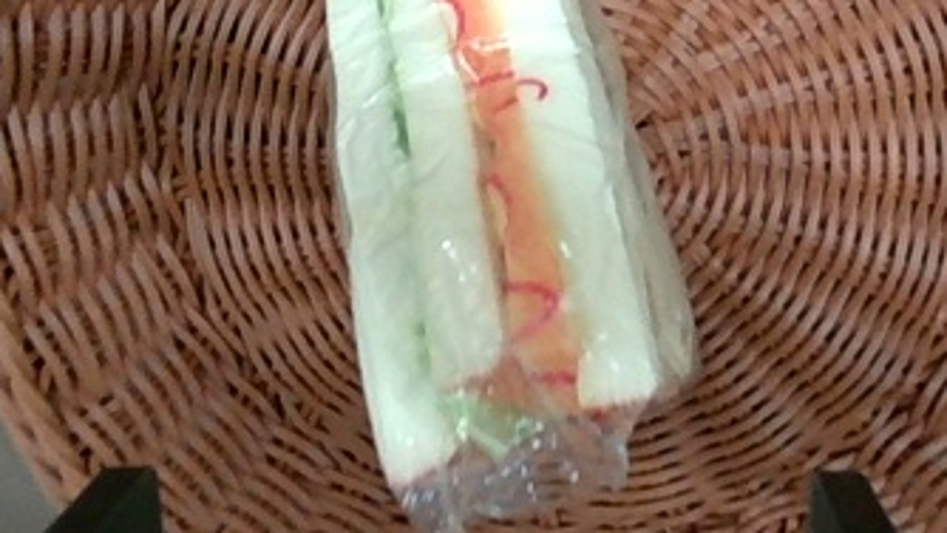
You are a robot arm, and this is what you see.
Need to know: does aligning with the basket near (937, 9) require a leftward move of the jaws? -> no
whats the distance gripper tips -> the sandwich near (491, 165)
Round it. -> ~2 in
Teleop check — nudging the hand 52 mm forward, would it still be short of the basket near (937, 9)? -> yes
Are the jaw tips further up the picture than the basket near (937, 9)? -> no
